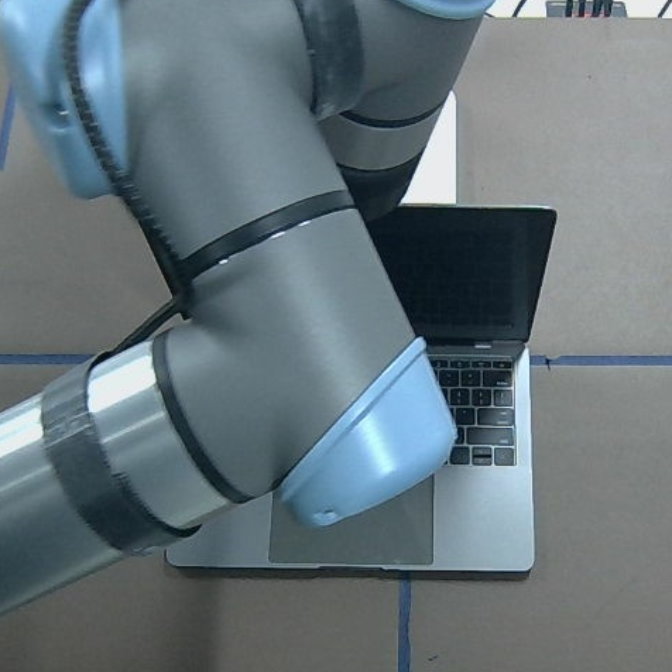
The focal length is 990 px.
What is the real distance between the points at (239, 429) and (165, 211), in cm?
8.1
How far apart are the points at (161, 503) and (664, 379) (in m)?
0.613
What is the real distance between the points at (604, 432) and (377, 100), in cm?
50.5
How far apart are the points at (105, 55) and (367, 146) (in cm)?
15.3
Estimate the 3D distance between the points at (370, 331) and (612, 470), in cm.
53.5
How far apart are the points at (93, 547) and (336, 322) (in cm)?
13.2
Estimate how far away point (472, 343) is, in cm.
88.9
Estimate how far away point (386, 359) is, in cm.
36.1
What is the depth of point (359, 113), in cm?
43.0
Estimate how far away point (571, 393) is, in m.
0.886
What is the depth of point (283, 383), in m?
0.359
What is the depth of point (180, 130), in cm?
33.6
